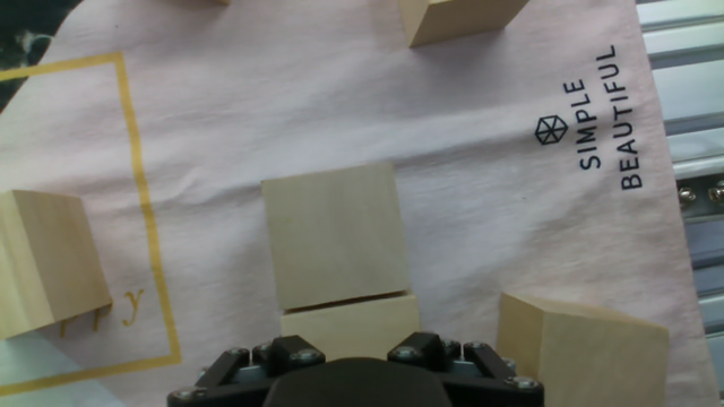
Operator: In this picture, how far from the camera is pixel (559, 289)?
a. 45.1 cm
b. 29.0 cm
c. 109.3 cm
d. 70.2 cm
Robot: b
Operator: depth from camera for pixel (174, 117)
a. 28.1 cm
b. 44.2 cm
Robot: a
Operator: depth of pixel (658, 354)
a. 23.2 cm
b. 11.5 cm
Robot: a
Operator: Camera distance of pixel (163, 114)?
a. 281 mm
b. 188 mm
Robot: a
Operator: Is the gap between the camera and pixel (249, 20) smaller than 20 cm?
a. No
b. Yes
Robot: a
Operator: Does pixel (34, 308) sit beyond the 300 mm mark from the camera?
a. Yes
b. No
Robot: b
